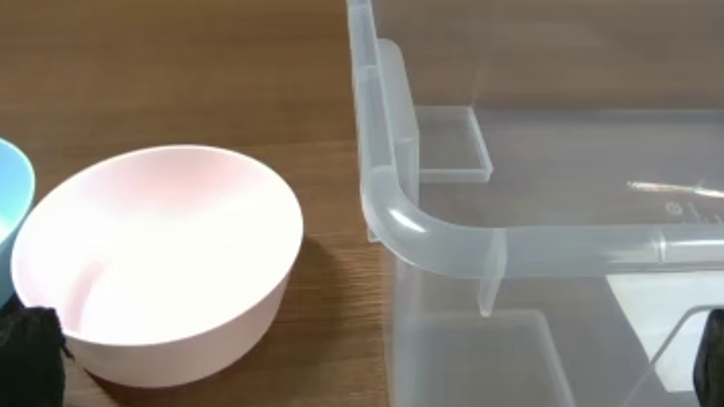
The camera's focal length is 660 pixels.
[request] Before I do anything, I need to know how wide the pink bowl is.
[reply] 0.113 meters
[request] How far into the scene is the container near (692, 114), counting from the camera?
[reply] 0.462 meters
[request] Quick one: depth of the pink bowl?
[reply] 0.330 meters
